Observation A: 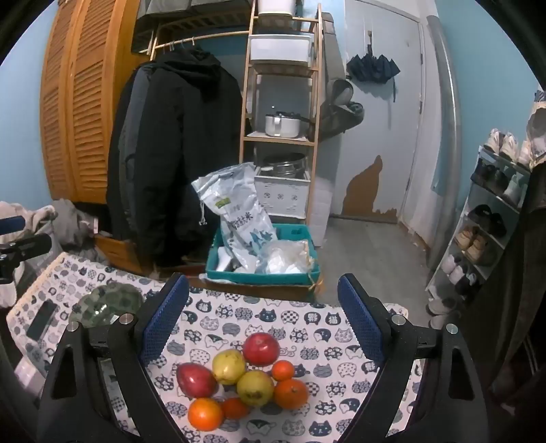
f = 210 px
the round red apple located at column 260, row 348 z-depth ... 33.8 cm
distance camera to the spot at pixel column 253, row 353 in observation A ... 33.6 cm
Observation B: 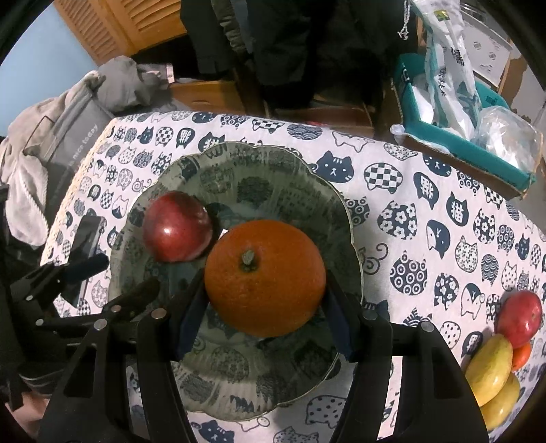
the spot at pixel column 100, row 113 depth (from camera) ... 35.7 cm
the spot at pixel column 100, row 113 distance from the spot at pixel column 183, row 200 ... 46.2 cm
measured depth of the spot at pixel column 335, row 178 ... 20.0 cm
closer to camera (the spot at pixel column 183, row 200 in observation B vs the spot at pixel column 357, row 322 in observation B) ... The spot at pixel column 357, row 322 in observation B
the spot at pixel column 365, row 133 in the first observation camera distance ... 138.2 cm
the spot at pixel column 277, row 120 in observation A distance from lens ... 75.1 cm
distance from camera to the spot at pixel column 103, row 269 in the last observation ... 16.6 cm
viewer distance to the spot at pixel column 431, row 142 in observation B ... 23.9 cm
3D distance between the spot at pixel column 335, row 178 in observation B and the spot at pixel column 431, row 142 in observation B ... 21.7 cm
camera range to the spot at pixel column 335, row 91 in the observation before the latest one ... 70.8 cm
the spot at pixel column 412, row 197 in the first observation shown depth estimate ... 147.5 cm
